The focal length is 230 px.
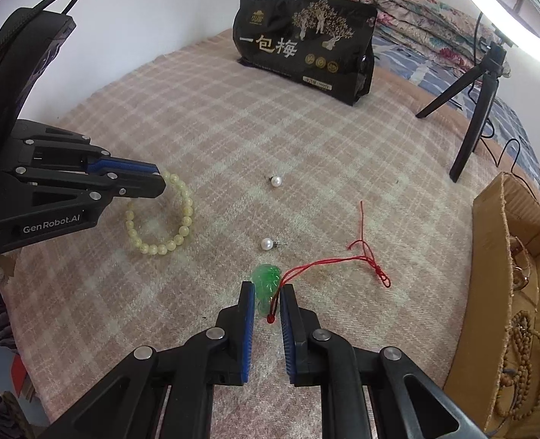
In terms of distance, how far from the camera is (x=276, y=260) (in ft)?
0.536

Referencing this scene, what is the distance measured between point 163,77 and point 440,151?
0.454 m

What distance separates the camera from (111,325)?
5.16 inches

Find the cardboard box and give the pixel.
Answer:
(489, 268)

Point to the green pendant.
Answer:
[266, 279]

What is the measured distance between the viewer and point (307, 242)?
0.561 feet

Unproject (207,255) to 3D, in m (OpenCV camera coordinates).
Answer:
(-0.045, 0.026, 0.164)

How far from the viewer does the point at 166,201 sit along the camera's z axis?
0.620 feet

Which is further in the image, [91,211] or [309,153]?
[309,153]

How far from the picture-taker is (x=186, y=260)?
0.530 ft

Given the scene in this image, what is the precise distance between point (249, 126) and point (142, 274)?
0.184 metres

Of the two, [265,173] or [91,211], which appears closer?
[91,211]

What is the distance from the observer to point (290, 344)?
0.072m

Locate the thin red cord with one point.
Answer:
[337,260]

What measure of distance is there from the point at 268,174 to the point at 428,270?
16.3 centimetres

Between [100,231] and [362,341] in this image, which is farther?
[100,231]

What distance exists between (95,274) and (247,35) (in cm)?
39.9

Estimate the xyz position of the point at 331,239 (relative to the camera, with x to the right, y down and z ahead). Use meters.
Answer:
(0.047, 0.015, 0.173)

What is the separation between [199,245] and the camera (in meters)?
0.168

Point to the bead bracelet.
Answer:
(170,226)

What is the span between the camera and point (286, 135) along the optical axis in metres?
0.237
